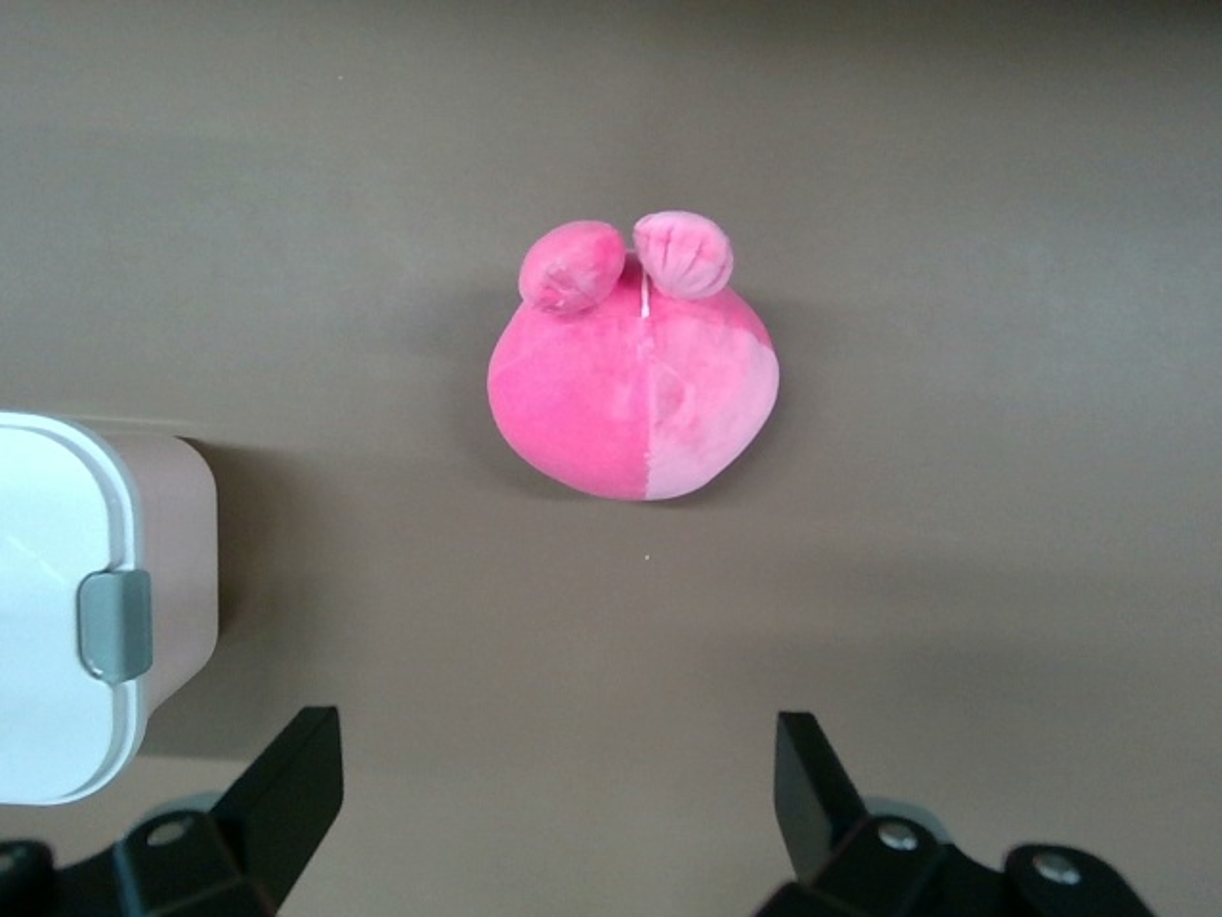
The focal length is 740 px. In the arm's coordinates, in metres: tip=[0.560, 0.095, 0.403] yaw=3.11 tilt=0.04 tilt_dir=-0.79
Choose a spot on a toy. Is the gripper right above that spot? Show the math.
Toy: at (634, 373)
Where the gripper would land: (614, 493)
Gap right in the image ≈ 0.016 m
Gap up in the image ≈ 0.087 m
Image right, in the arm's axes = (cos(yaw), sin(yaw)) = (cos(3.11), sin(3.11)) = (-1.000, 0.032)
Image up, in the arm's axes = (-sin(yaw), cos(yaw)) = (-0.032, -1.000)
Move = gap right · image right + gap up · image up = 0.016 · (-1.000, 0.032) + 0.087 · (-0.032, -1.000) = (-0.019, -0.086) m
Target = tip + move = (0.560, 0.095) + (-0.019, -0.086) = (0.541, 0.009) m
Length of the move = √((-0.019)² + (-0.086)²) = 0.088 m
Lined up (within 0.02 m)? 0.088 ≥ 0.02, so no
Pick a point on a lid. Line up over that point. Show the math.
Lid: at (73, 583)
Where the gripper would land: (614, 493)
Gap right in the image ≈ -0.308 m
Gap up in the image ≈ -0.028 m
Image right, in the arm's axes = (cos(yaw), sin(yaw)) = (cos(3.11), sin(3.11)) = (-1.000, 0.032)
Image up, in the arm's axes = (-sin(yaw), cos(yaw)) = (-0.032, -1.000)
Move = gap right · image right + gap up · image up = -0.308 · (-1.000, 0.032) + (-0.028) · (-0.032, -1.000) = (0.309, 0.018) m
Target = tip + move = (0.560, 0.095) + (0.309, 0.018) = (0.869, 0.113) m
Length of the move = √(0.309² + 0.018²) = 0.310 m
Already lined up (within 0.02 m)? 0.310 ≥ 0.02, so no
